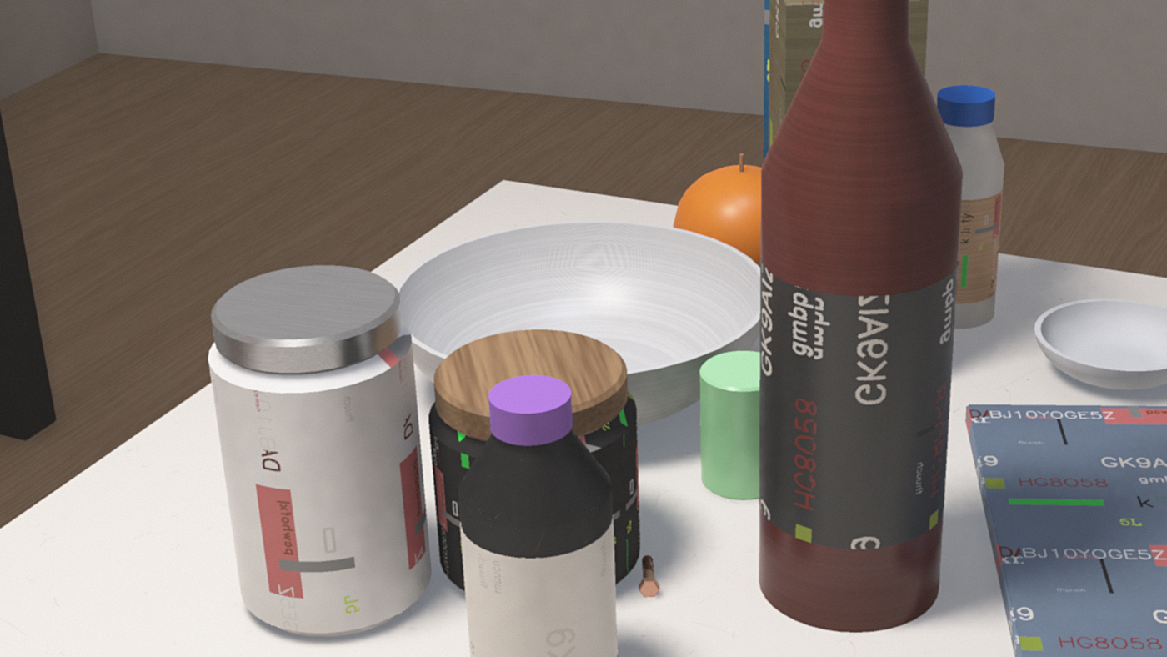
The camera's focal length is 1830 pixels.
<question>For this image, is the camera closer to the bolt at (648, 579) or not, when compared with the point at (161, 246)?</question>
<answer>Yes</answer>
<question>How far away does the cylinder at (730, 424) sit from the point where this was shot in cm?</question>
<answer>About 82.4 cm</answer>
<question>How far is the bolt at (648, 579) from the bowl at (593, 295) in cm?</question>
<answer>About 26.1 cm</answer>
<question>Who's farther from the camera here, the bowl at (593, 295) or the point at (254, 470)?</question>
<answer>The bowl at (593, 295)</answer>
